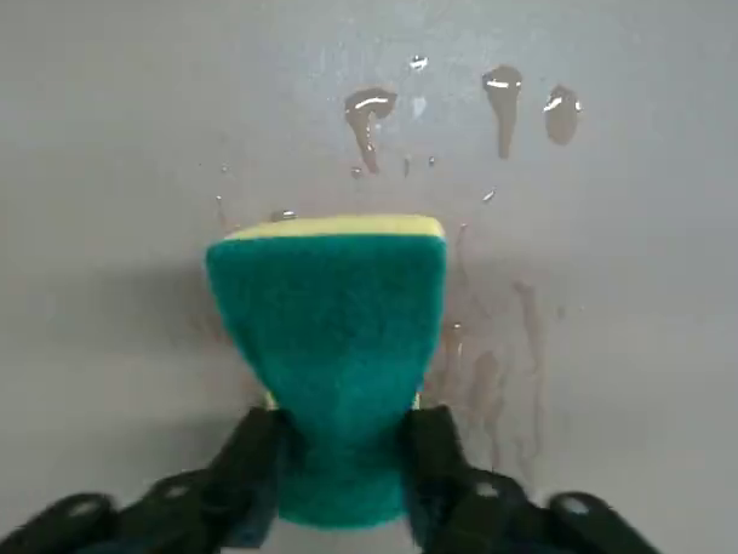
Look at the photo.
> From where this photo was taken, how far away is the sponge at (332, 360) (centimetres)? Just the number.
12.6
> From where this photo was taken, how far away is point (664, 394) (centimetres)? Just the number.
17.3
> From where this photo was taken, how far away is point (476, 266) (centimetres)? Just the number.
16.5
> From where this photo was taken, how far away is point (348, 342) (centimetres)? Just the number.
12.5
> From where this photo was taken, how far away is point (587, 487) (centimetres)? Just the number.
18.0
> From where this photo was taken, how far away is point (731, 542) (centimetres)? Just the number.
18.4
